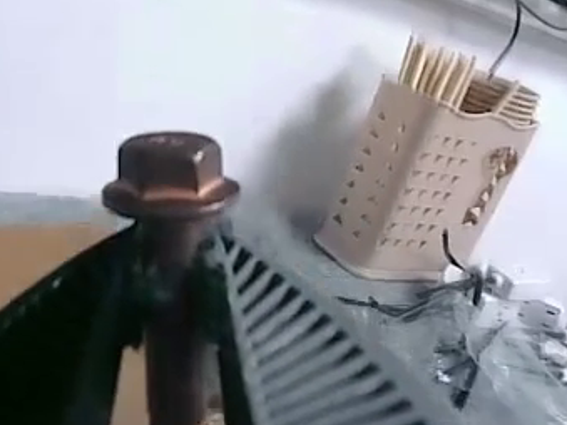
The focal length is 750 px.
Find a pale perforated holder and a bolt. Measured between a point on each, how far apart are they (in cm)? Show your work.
Pale perforated holder: at (429, 176), depth ≈ 59.3 cm
Bolt: at (173, 313), depth ≈ 11.1 cm
Difference across the image ≈ 18.5 cm
Depth difference = 59.3 − 11.1 = 48.2 cm
Straight-line distance = √(difference across the image² + depth difference²) = √(18.5² + 48.2²) = 51.6 cm
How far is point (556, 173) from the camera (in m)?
0.866
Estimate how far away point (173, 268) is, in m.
0.114
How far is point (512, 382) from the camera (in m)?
0.502
